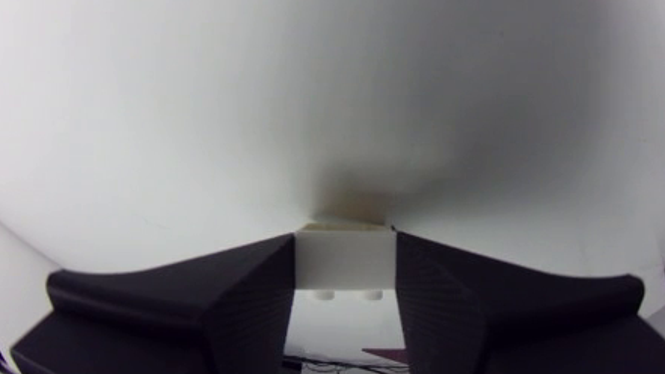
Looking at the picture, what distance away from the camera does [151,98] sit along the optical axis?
0.296 ft

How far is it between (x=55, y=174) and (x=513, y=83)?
0.725ft

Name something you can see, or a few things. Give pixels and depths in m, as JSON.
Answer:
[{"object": "white duplo brick", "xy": [346, 261], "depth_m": 0.112}]

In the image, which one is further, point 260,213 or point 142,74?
point 260,213

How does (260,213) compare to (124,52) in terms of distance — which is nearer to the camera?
(124,52)

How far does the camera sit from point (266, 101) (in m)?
0.085

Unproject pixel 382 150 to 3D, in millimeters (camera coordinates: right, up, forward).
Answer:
(14, 10, 94)

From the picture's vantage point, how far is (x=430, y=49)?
0.215 ft

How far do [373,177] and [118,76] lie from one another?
0.278 feet

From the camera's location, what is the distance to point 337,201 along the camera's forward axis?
120mm

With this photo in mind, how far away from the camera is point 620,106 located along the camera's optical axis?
0.215 feet

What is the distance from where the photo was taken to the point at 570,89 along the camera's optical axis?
66 millimetres

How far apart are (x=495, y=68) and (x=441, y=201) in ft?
0.180

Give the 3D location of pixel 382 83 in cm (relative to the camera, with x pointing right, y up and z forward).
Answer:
(1.1, 2.3, 7.5)

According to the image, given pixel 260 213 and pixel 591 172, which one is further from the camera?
pixel 260 213

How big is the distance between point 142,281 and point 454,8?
0.074 meters

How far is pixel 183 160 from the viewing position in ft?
0.374

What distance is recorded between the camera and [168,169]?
4.77 inches
